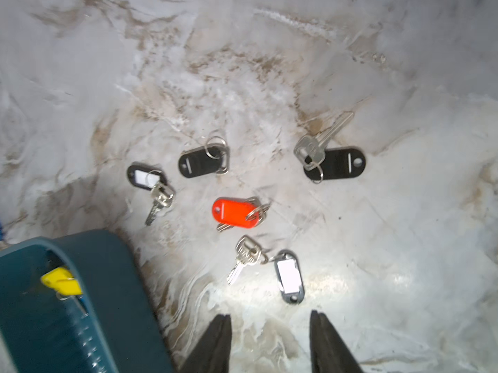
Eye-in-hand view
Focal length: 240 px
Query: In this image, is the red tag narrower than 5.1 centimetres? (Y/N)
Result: Y
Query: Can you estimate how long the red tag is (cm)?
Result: around 5.4 centimetres
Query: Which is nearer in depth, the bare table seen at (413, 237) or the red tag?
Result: the bare table
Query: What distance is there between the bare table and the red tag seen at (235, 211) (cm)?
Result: around 15.0 centimetres
